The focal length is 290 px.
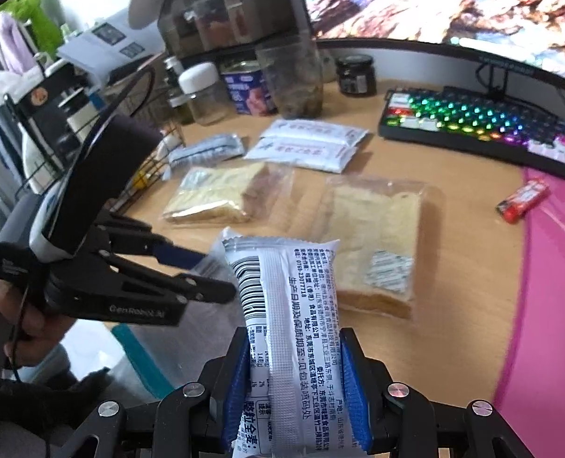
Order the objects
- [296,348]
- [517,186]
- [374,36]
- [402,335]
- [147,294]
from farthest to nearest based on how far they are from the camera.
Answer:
1. [374,36]
2. [517,186]
3. [402,335]
4. [147,294]
5. [296,348]

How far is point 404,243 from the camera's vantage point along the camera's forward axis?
0.201 metres

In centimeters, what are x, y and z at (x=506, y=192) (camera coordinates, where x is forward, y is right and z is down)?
(23.0, 22.8, -4.4)

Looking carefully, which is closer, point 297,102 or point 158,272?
point 158,272

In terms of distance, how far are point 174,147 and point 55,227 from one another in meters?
0.332

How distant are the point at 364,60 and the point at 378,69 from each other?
0.116m

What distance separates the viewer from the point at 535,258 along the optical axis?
17.3 cm

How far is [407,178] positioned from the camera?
27.1cm

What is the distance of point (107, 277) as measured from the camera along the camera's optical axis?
130mm

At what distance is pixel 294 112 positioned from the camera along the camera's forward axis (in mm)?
395

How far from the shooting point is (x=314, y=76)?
1.168 feet

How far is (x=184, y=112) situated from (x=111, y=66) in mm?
241

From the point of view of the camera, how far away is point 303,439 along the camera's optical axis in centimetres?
8.3

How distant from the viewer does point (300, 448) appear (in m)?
0.082

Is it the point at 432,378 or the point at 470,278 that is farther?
the point at 470,278

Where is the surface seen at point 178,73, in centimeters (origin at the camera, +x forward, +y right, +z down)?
(47.5, -20.0, -30.5)

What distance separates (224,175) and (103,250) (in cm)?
18.8

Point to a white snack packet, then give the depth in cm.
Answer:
(287,318), 10.7 cm
